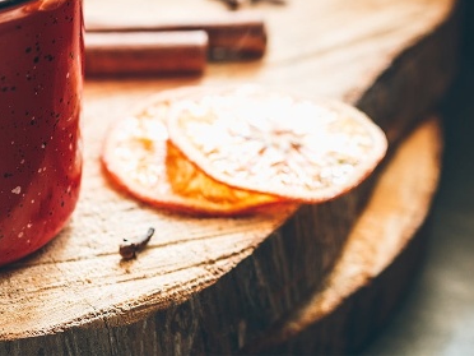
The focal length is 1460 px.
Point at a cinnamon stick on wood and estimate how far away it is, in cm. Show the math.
Position in the image: (215, 27)
Edges: (86, 22), (266, 38)
Size in pixels = √((266 − 86)² + (38 − 22)²) = 181 px
Actual size ≈ 5.7 cm
Distance = focal length × actual size / size in pixels = 1460 × 5.7 / 181 = 46.0 cm
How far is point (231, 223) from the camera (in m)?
0.388
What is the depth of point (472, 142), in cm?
55.6
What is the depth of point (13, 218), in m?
0.363
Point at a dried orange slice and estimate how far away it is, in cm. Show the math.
Position in the image: (277, 142)
Edges: (167, 124), (381, 157)
Size in pixels = √((381 − 167)² + (157 − 124)²) = 217 px
Actual size ≈ 6.0 cm
Distance = focal length × actual size / size in pixels = 1460 × 6.0 / 217 = 40.4 cm
